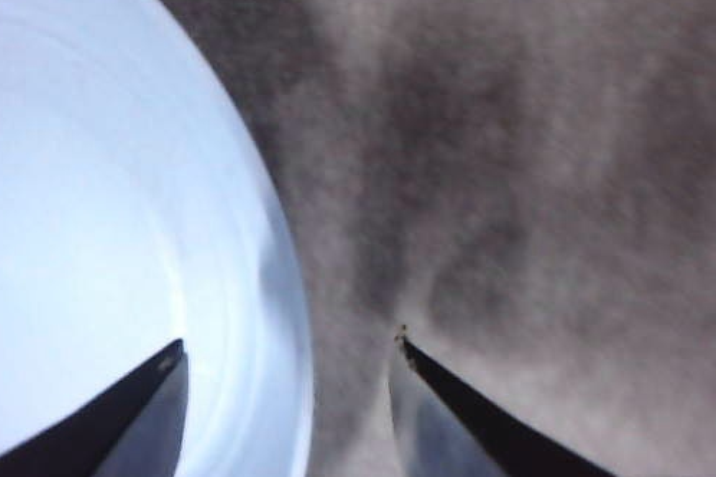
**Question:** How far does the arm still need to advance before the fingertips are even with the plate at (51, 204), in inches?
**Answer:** 2.0 inches

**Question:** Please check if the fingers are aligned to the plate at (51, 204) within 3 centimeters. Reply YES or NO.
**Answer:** NO

